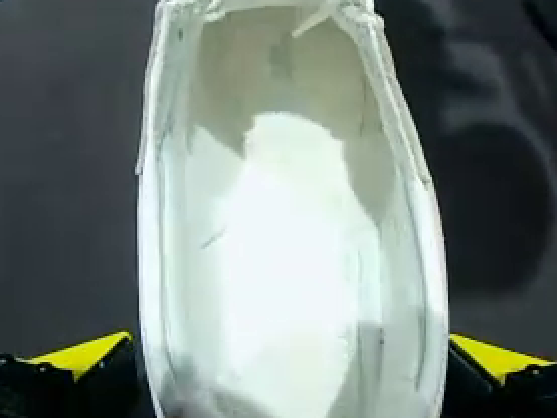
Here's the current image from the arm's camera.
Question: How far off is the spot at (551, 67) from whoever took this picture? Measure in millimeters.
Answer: 251mm

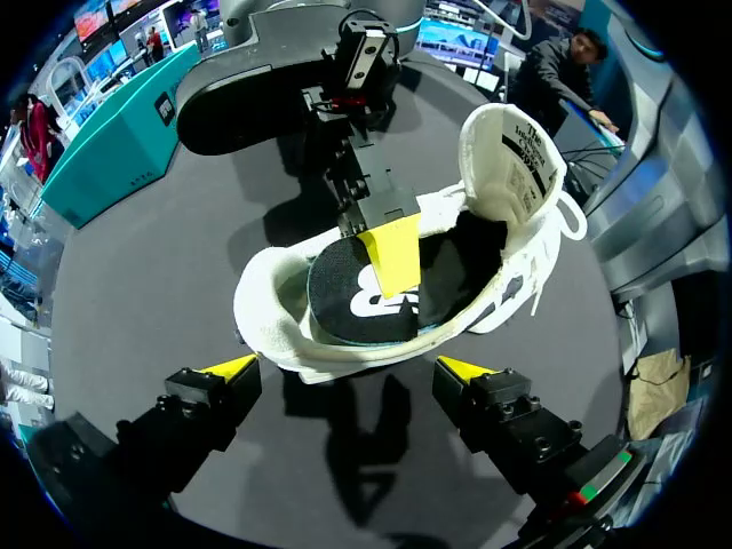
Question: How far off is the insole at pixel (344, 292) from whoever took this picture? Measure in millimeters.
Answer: 127mm

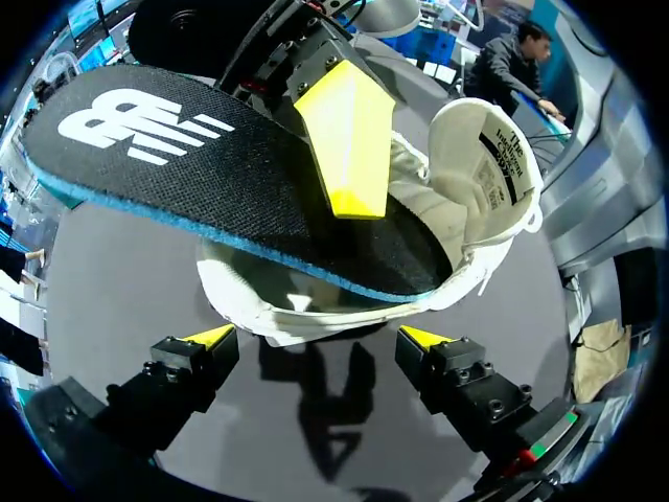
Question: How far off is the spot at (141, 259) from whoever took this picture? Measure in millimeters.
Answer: 199mm

